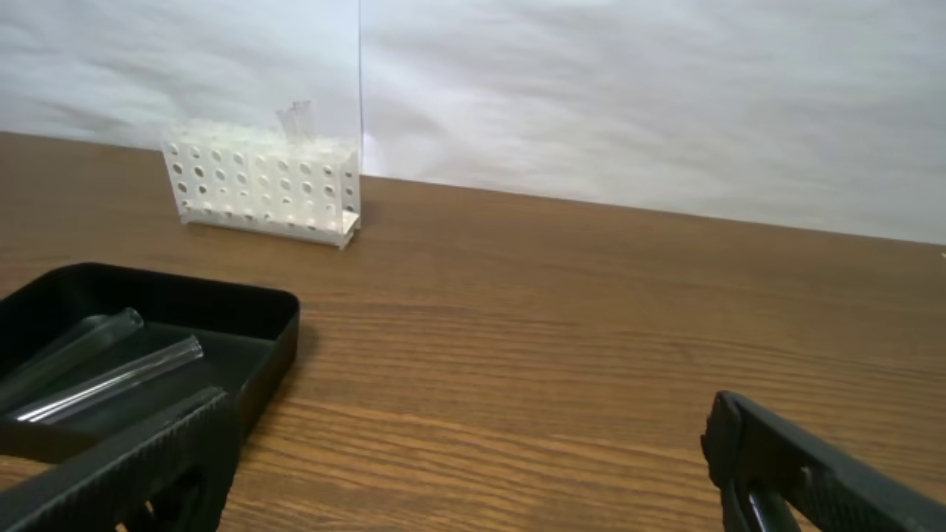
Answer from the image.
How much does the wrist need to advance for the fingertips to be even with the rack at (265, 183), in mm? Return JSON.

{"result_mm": 378}

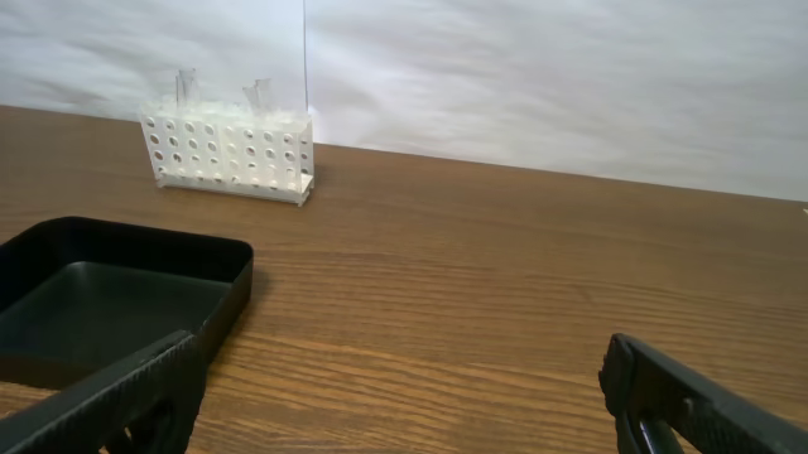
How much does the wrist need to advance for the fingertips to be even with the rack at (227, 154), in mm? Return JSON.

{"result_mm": 379}

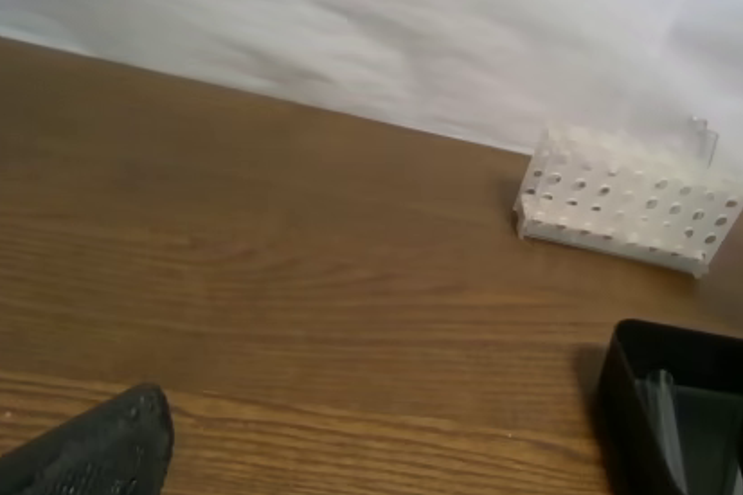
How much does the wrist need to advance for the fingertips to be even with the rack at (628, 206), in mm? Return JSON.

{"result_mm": 390}

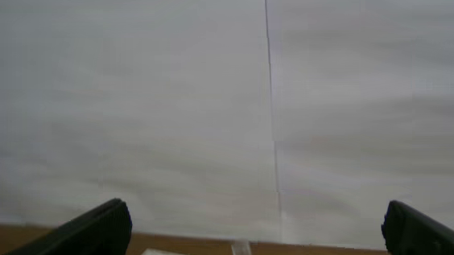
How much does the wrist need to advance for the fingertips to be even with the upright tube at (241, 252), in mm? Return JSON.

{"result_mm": 199}

